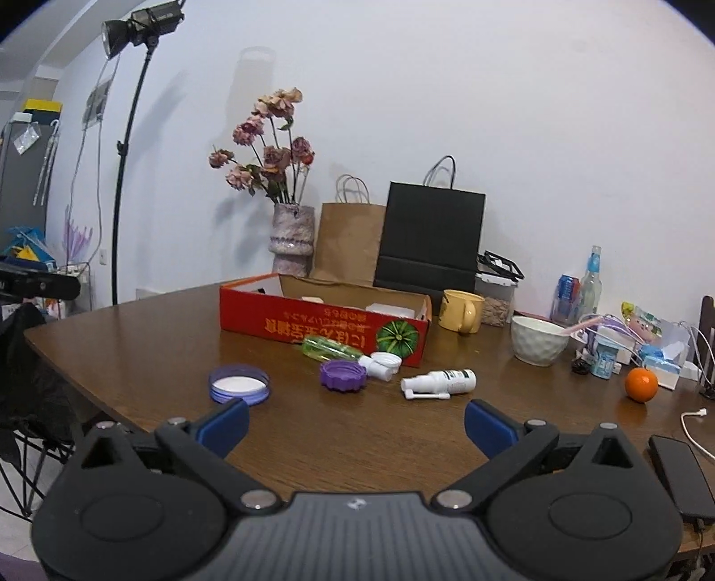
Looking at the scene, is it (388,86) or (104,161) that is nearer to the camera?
(388,86)

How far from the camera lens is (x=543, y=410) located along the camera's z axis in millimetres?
356

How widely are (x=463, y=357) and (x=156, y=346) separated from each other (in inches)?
18.71

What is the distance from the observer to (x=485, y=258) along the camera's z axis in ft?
2.577

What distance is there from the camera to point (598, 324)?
54.2 cm

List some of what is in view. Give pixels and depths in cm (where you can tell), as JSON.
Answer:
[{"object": "shallow cardboard box", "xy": [322, 324], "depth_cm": 46.9}, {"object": "white spray bottle", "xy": [440, 383], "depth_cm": 36.5}, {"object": "dark brown wooden tabletop", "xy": [335, 439], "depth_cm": 27.0}, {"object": "purple scalloped lid", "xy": [343, 375], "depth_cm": 35.9}, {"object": "clear green plastic bottle", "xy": [331, 349]}, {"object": "lavender-rimmed round lid", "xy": [240, 384], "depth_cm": 31.3}]

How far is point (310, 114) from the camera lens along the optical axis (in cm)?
98.3

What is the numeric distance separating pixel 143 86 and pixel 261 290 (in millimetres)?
1580

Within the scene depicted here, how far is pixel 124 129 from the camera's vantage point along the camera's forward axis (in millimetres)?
1320

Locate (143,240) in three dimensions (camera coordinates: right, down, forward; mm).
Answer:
(-988, -256, 1312)

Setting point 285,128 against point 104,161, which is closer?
point 285,128

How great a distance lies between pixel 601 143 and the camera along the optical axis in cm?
70.2

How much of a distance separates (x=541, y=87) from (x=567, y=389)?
0.849 meters

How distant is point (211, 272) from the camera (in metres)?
1.188

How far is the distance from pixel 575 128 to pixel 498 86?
253 millimetres

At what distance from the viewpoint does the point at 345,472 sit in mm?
227

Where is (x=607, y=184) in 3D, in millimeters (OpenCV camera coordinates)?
(703, -323, 716)

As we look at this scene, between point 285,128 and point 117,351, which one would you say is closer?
point 117,351
